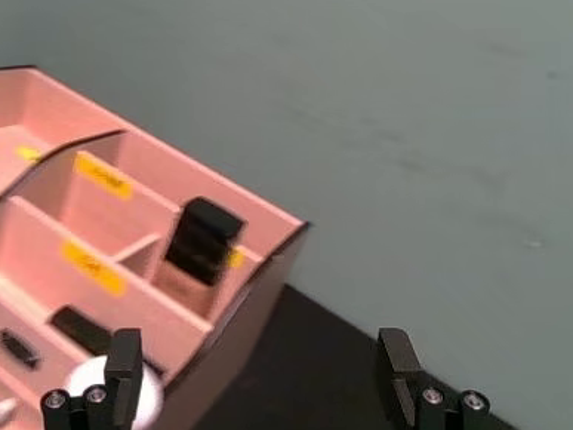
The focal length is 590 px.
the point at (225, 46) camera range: 57.3 centimeters
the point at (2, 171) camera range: 42.1 centimeters
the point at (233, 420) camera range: 42.5 centimeters
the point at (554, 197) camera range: 49.9 centimeters
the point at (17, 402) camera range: 33.2 centimeters
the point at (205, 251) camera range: 35.4 centimeters
